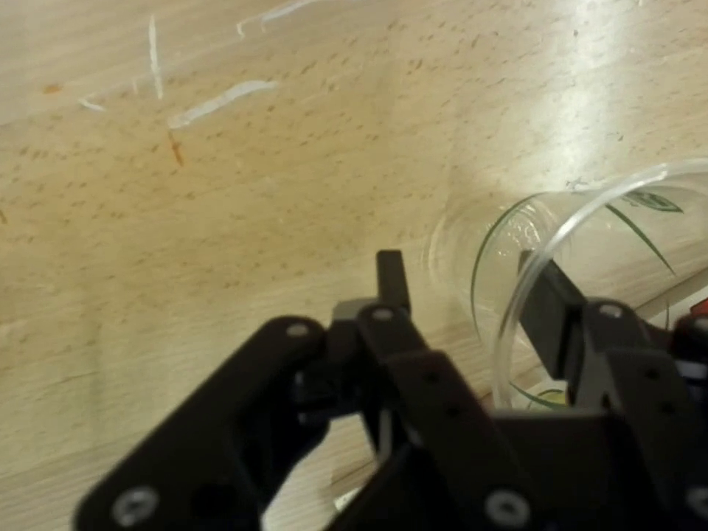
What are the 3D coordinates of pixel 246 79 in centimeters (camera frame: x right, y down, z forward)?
(-4.0, -6.9, 20.2)

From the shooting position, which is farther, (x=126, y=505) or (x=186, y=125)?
(x=186, y=125)

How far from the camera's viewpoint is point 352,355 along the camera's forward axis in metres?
0.121

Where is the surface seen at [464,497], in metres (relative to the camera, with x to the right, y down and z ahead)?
(0.015, 0.031, 0.071)

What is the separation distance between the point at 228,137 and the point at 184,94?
0.070ft

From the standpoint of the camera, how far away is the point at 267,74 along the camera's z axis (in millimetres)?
202

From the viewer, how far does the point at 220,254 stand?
21.8 cm

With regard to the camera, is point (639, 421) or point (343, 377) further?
point (343, 377)

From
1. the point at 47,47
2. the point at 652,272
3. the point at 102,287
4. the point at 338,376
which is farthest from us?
the point at 652,272

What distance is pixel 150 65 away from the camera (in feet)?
0.643

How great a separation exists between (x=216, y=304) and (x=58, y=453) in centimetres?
9.2

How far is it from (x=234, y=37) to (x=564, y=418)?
17.0cm

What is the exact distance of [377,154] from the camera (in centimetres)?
21.5

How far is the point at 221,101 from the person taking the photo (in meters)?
0.203

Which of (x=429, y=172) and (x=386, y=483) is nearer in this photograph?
(x=386, y=483)

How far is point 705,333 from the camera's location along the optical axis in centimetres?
11.6

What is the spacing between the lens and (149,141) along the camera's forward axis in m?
0.203

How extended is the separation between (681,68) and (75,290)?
0.263m

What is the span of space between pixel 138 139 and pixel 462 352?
6.34 inches

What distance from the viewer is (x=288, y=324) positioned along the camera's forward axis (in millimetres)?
126

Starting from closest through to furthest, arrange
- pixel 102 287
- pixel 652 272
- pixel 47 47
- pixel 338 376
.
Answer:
pixel 338 376 → pixel 47 47 → pixel 102 287 → pixel 652 272

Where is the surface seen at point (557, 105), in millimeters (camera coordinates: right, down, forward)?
(84, -66, 219)

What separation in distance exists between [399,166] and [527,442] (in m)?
0.146
